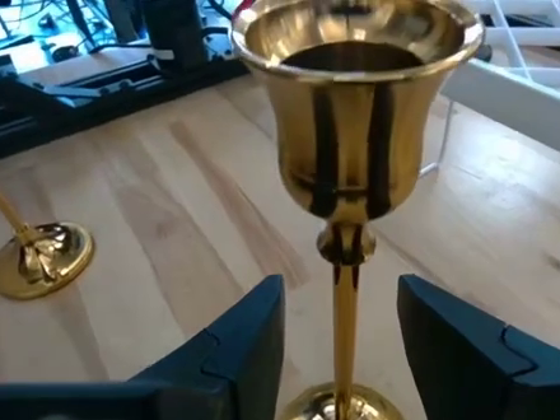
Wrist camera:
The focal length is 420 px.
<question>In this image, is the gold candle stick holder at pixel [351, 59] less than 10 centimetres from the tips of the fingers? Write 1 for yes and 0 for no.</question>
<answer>1</answer>
